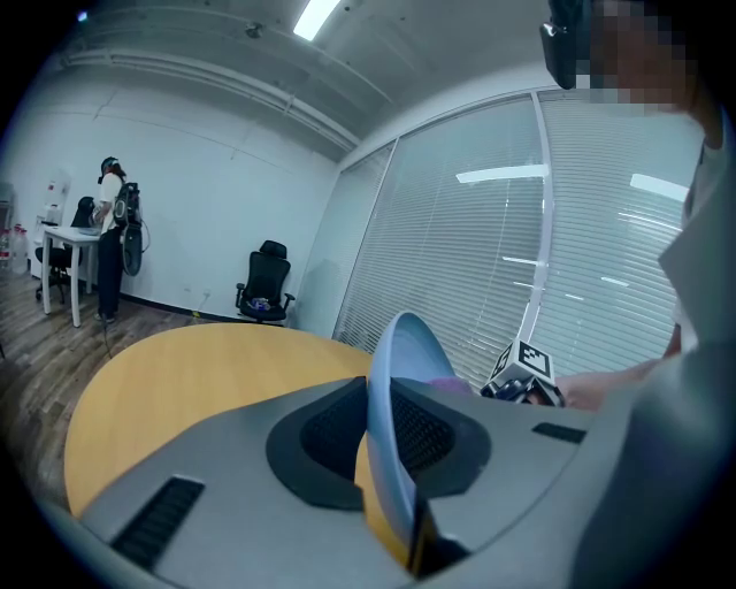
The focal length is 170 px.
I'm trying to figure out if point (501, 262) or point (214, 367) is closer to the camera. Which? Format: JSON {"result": "point (214, 367)"}
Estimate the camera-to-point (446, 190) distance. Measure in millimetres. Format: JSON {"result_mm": 828}
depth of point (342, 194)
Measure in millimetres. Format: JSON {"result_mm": 1851}
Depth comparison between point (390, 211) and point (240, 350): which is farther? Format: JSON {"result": "point (390, 211)"}
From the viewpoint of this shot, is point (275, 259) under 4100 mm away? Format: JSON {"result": true}
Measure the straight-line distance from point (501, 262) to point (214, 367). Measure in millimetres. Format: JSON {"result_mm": 991}
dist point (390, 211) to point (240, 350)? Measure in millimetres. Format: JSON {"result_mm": 1153}
